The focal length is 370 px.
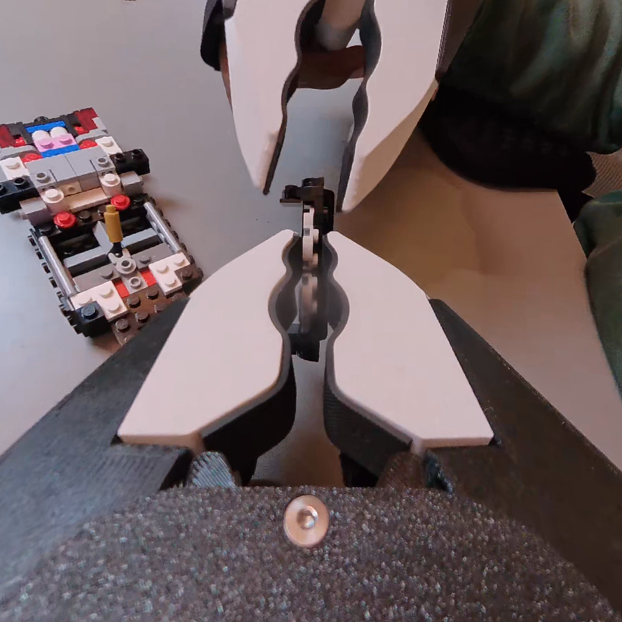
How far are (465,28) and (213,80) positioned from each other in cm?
18.8

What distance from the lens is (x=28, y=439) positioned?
0.213ft

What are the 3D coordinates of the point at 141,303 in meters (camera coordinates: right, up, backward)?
(-0.074, 0.005, -0.162)

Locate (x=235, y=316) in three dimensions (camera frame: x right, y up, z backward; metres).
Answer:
(-0.018, 0.000, -0.089)

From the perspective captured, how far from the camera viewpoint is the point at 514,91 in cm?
25.8

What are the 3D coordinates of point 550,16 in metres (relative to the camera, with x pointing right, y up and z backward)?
(0.158, 0.197, -0.222)

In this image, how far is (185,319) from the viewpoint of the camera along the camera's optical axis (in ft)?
0.287

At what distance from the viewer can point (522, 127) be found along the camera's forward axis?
28.2 centimetres

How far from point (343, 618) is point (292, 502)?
0.043 feet

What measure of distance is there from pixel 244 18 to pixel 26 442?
0.127m

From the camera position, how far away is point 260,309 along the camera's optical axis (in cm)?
9.0

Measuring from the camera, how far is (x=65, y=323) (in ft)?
0.520

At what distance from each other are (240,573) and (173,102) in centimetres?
25.8

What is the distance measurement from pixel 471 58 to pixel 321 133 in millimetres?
117

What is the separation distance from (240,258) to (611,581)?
3.73 inches

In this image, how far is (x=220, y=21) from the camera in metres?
0.123

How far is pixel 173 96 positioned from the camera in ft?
0.747

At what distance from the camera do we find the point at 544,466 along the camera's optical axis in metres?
0.063
